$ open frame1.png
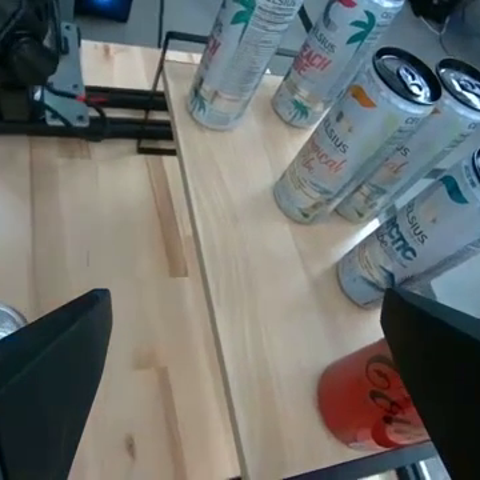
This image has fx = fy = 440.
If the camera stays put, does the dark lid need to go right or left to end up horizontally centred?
Left.
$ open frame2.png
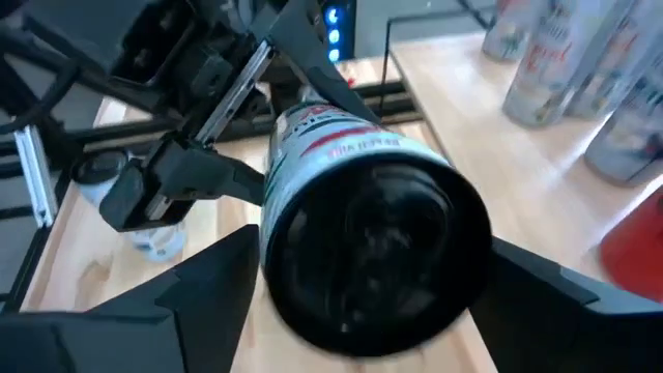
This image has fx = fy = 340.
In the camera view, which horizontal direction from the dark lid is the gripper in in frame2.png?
Right.
